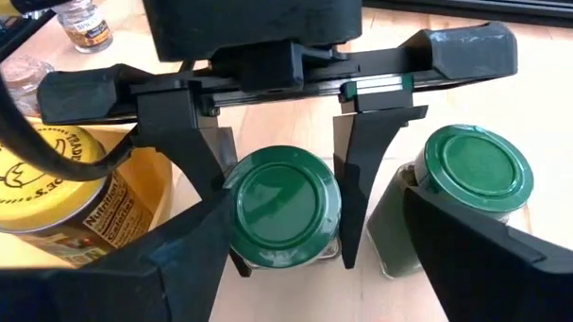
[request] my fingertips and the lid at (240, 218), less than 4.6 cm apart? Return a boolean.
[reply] True
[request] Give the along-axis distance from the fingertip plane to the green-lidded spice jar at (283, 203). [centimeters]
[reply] Around 0.9 cm
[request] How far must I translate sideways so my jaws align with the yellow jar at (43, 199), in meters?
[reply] Left: 0.109 m
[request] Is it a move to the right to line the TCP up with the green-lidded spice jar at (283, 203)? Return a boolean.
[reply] False
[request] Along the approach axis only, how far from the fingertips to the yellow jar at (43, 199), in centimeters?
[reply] Around 1.2 cm
